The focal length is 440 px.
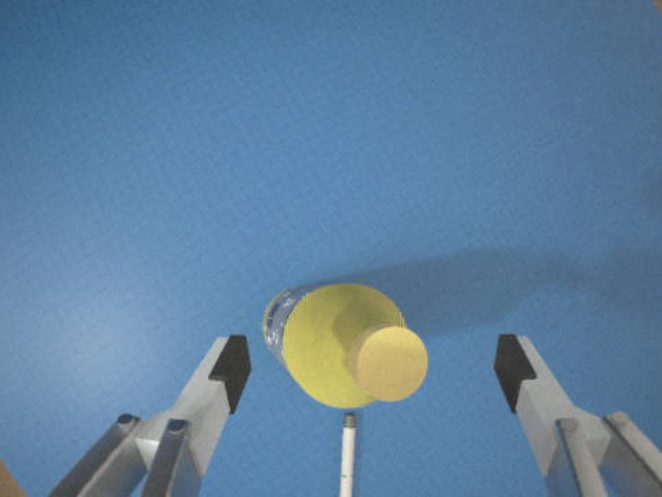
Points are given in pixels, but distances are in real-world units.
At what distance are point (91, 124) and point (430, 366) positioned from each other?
1.174ft

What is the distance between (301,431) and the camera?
0.342 m

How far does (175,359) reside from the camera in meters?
0.324

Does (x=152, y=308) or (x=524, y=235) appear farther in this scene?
(x=524, y=235)

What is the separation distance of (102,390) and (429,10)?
0.470 meters

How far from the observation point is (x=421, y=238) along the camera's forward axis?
1.258 ft

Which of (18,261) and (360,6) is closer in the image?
(18,261)

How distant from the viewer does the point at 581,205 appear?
1.437 ft

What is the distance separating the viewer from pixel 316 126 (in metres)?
0.369

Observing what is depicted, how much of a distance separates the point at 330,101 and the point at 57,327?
0.297 meters

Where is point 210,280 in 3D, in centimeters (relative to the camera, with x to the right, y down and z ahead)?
(-9.4, 2.5, 33.6)

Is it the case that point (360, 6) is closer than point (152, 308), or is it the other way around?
point (152, 308)

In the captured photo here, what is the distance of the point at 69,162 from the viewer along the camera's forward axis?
0.314m

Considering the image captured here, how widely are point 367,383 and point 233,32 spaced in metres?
0.328

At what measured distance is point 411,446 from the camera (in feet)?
1.193

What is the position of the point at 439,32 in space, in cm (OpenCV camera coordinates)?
(10.8, -22.5, 41.1)

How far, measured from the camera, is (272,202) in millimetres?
354
